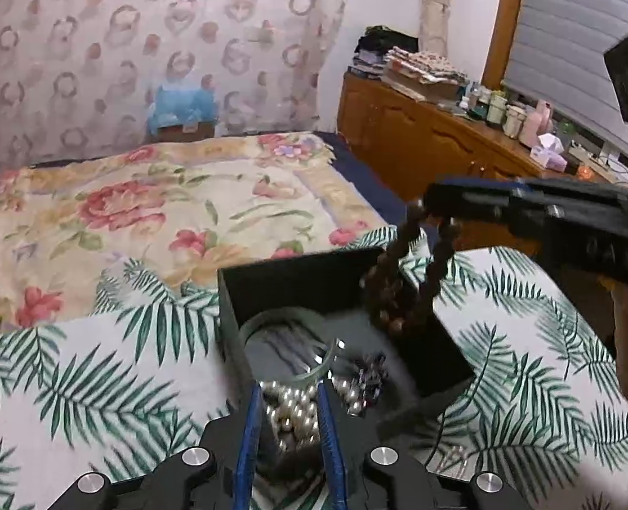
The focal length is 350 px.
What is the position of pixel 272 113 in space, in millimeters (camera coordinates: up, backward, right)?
(846, -1939, -230)

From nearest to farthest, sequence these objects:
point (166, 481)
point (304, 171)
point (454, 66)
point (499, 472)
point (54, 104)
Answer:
1. point (166, 481)
2. point (499, 472)
3. point (304, 171)
4. point (54, 104)
5. point (454, 66)

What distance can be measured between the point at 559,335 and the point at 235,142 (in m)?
1.23

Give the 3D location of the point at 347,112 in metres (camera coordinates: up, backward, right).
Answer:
(0.912, -2.081, 0.222)

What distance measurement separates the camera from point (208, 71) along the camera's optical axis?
1.67 meters

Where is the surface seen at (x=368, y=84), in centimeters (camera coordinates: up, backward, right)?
(101.1, -185.1, 32.5)

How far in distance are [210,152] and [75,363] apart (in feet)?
3.60

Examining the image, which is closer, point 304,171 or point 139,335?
point 139,335

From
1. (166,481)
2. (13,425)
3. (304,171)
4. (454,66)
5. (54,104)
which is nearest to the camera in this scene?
(166,481)

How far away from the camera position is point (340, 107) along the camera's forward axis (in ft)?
6.99

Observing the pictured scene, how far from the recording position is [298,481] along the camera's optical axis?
0.17 meters

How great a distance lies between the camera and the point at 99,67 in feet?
4.42

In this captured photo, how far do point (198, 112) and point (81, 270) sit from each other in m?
1.32

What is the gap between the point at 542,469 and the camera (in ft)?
0.62

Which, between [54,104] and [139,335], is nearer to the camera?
[139,335]

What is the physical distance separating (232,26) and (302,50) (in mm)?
428

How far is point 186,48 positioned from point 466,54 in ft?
5.01

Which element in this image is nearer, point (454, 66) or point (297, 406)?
point (297, 406)

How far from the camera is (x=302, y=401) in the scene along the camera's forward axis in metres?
0.20

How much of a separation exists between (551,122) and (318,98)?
1368 millimetres

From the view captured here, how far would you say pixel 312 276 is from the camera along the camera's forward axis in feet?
0.83

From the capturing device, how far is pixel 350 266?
262mm

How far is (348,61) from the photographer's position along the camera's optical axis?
77.69 inches
